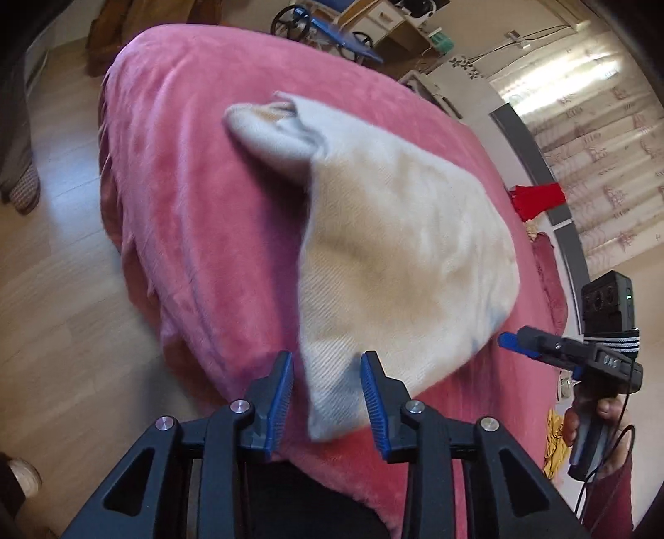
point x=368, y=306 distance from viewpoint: 13.3 centimetres.
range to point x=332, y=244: 12.2 centimetres.
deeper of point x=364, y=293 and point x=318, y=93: Point x=318, y=93.
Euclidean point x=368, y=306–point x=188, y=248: 9.7 centimetres.
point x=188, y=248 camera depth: 11.0 centimetres.
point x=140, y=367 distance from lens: 42.5 centimetres.
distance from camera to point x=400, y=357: 14.1 centimetres.
